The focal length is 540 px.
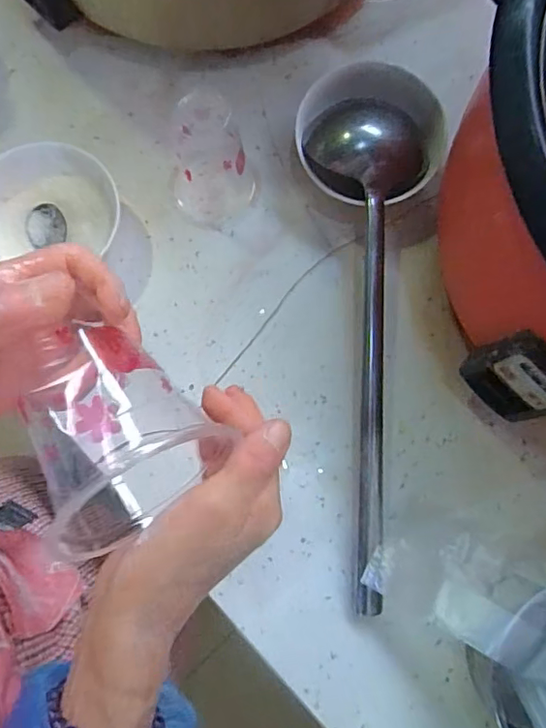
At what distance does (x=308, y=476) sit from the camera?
0.511 metres

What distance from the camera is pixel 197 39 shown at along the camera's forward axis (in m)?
0.549

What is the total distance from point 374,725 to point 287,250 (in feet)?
1.459

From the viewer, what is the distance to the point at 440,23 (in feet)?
1.897

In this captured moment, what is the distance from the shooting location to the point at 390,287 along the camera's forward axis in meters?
0.541

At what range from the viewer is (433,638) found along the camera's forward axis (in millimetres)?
485

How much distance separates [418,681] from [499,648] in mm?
110

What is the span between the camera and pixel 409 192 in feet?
1.669

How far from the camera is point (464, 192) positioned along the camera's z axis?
48.8cm

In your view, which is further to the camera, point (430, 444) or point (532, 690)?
point (430, 444)

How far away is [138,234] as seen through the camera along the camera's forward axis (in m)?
0.553

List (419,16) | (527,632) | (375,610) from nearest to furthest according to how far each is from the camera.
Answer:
(527,632) < (375,610) < (419,16)

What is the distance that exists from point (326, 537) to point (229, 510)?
26.9cm

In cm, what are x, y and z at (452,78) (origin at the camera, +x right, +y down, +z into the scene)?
(20.6, -32.7, 62.1)

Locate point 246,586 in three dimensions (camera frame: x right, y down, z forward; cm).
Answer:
(-2.5, 20.5, 49.9)

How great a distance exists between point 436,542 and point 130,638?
299mm

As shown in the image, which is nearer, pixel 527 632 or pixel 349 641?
pixel 527 632

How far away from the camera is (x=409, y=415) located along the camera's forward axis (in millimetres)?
522

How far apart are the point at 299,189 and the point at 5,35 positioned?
14.39 inches

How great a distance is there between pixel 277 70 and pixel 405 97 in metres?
0.159

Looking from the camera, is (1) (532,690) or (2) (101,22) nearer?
(1) (532,690)

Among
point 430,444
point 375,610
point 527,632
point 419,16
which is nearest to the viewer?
point 527,632

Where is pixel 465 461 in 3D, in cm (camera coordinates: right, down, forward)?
(18.3, 9.3, 51.6)
